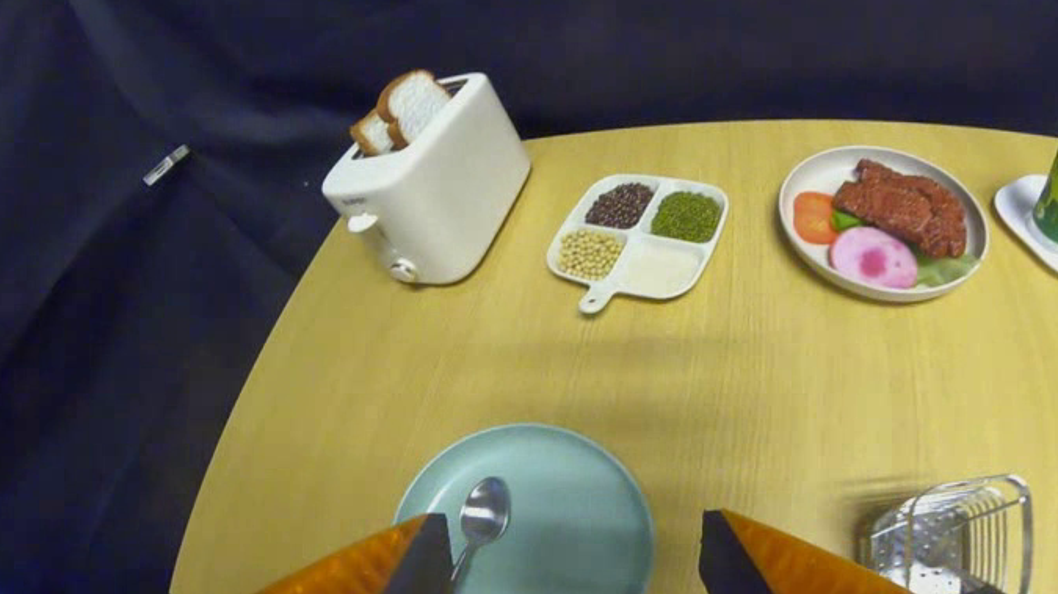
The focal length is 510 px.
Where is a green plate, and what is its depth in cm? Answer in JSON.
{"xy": [555, 582], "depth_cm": 31.6}
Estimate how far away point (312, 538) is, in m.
0.398
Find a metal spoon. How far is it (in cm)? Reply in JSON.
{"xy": [485, 507], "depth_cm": 36.6}
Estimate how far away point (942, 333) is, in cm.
34.1
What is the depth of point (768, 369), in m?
0.378
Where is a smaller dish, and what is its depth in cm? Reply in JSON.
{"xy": [660, 264], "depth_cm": 46.9}
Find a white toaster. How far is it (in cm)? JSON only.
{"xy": [422, 198], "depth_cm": 45.4}
